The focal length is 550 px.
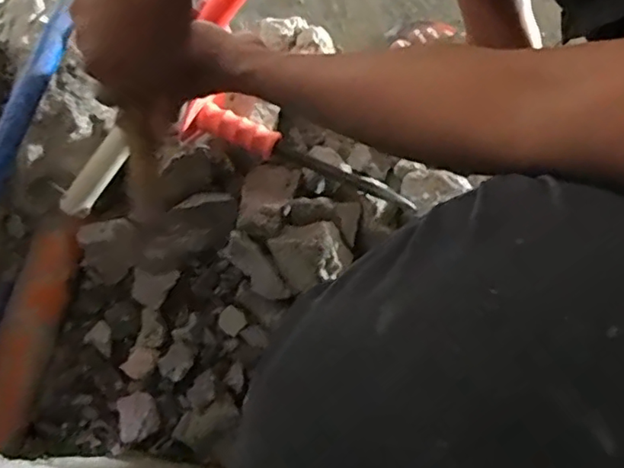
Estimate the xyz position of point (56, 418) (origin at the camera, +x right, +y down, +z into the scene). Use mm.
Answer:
(-256, 185, 554)

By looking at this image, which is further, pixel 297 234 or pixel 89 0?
pixel 297 234

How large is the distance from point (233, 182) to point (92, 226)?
155mm

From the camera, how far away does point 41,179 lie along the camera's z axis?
0.55 meters

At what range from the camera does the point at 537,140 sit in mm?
236

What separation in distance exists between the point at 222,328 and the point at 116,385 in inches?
4.70

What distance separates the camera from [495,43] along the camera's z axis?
1.674 ft

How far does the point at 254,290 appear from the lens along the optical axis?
1.849 ft

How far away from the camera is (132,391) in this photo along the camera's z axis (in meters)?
0.56

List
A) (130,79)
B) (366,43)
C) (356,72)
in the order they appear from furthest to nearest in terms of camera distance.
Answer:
1. (366,43)
2. (130,79)
3. (356,72)

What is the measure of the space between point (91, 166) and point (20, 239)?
0.426ft

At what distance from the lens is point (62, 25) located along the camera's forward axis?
1.497ft

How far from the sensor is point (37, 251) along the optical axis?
56.5 centimetres

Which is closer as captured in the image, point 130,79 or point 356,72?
point 356,72

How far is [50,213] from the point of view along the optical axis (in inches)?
22.66

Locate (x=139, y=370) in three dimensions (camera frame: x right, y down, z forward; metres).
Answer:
(-0.173, 0.137, 0.556)

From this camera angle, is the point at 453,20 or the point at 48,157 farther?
the point at 453,20

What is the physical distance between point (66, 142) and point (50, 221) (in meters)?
0.09

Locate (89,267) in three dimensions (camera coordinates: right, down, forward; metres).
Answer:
(-0.239, 0.036, 0.594)

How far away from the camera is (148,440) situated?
1.772 ft

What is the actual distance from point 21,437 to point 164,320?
17.0 cm

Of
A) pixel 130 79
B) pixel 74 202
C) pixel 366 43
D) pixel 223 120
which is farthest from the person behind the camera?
pixel 366 43

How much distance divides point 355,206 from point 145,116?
0.24m
